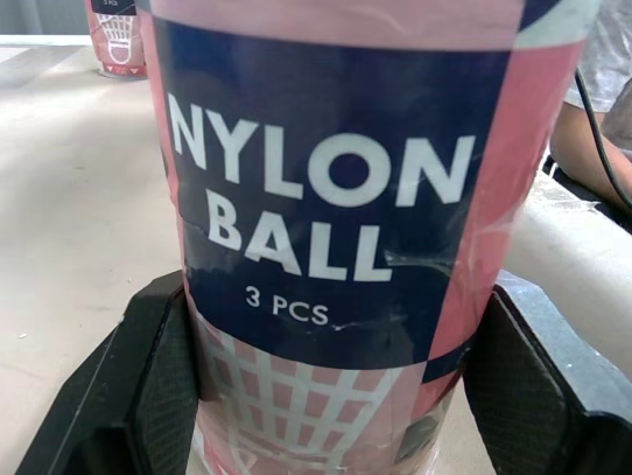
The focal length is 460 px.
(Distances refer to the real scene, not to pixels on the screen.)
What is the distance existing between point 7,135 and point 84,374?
10.93 inches

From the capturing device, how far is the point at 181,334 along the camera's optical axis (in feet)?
0.25

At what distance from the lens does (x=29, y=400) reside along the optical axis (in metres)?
0.11

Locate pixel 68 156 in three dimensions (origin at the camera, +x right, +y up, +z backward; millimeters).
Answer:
(-139, 45, -251)

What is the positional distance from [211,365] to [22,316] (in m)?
0.09

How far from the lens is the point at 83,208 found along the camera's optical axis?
0.20 m

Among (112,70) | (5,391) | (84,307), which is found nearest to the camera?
(5,391)

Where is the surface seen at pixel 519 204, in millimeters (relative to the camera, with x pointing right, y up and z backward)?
(27, 4, -62)

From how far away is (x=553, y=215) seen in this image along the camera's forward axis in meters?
0.21

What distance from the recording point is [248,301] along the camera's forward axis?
0.06 m

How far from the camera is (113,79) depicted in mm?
402

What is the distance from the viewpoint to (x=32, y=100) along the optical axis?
0.34 m

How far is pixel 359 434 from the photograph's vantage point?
0.236ft

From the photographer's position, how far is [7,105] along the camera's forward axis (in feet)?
1.08

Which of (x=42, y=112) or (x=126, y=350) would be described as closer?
(x=126, y=350)

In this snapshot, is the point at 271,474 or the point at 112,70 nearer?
the point at 271,474

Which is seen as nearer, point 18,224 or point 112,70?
point 18,224

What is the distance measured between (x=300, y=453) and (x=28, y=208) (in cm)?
18.3

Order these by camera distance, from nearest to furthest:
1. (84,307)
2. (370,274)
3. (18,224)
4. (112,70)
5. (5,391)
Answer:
(370,274)
(5,391)
(84,307)
(18,224)
(112,70)

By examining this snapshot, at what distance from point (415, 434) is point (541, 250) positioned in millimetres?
131

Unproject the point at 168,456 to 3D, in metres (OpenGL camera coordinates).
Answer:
(-0.022, -0.033, -0.067)

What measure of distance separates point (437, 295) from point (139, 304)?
0.05 metres

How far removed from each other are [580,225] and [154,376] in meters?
0.20
